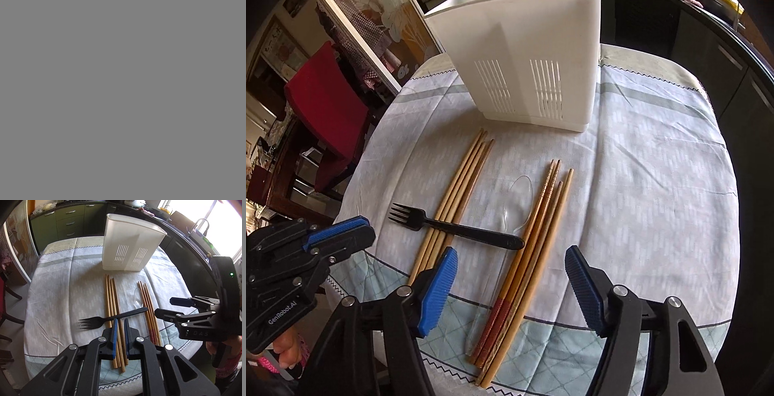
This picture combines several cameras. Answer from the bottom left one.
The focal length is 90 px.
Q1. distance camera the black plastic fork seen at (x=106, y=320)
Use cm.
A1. About 20 centimetres.

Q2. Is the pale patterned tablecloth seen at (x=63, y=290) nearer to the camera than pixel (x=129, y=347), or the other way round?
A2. Pixel (x=129, y=347).

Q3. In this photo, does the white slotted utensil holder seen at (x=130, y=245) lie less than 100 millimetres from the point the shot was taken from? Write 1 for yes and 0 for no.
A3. 0

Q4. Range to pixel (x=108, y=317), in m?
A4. About 0.20 metres.

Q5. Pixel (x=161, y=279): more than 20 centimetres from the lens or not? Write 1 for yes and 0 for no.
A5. 1

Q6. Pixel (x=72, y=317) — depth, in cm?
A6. About 19 centimetres.

